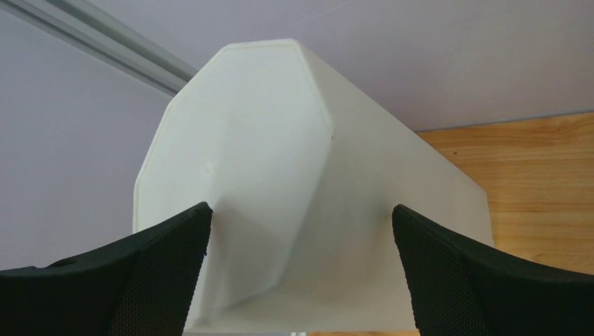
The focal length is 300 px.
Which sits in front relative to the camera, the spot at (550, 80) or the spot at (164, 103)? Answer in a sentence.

The spot at (550, 80) is closer to the camera.

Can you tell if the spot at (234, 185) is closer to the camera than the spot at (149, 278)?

No.

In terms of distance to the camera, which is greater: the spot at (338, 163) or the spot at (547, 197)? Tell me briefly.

Farther: the spot at (547, 197)

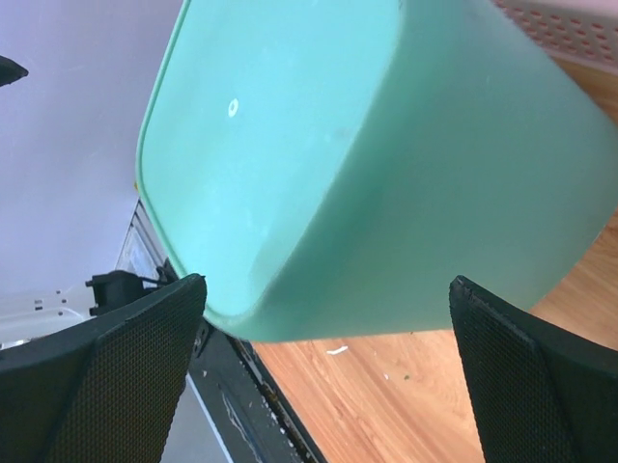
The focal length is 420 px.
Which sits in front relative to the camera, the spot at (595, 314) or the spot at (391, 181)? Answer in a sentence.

The spot at (391, 181) is closer to the camera.

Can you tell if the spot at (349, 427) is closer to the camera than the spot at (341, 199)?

No.

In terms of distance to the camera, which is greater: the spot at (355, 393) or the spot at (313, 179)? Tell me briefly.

Farther: the spot at (355, 393)

